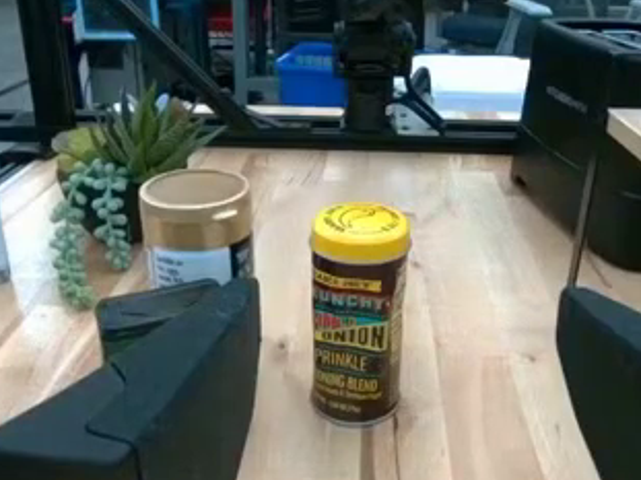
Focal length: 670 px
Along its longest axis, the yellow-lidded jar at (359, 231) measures 11.5 cm.
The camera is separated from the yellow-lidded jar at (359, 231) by 31.5 cm.
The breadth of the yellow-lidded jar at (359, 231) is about 4.4 cm.
